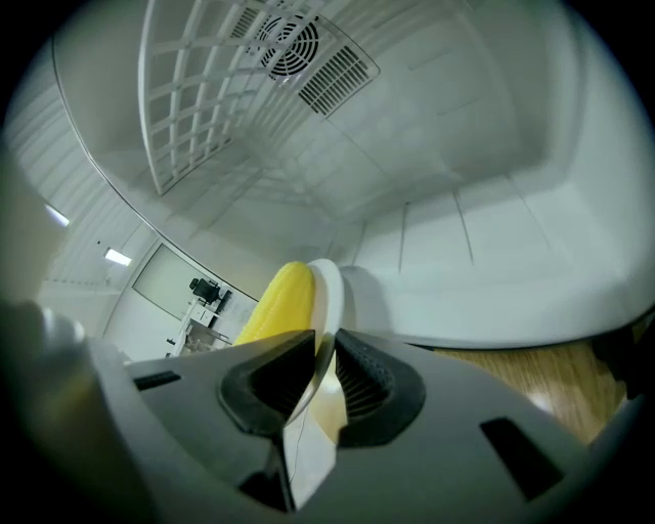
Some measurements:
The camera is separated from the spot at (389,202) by 22 cm.
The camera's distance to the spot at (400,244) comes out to 16 cm.
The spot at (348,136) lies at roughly 18 cm from the camera.
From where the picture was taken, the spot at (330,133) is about 18 cm away.
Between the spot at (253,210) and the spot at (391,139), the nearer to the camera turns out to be the spot at (391,139).
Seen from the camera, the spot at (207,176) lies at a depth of 18 cm.
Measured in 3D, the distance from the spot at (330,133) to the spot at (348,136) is 3 cm.
